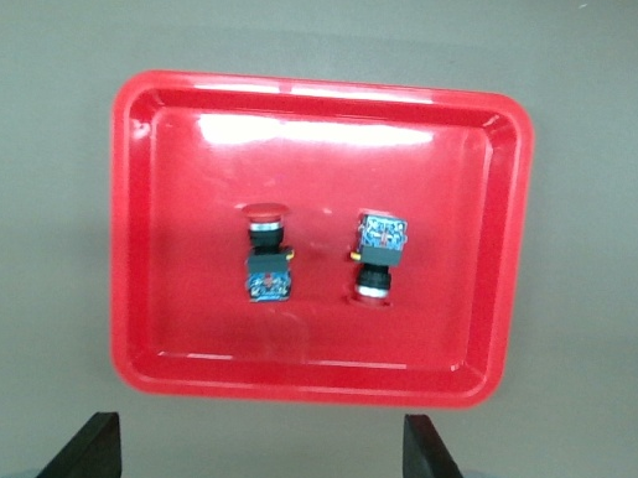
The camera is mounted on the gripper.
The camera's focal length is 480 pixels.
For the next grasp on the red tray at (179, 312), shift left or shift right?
left
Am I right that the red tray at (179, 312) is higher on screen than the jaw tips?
yes
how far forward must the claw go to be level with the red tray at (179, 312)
252 mm
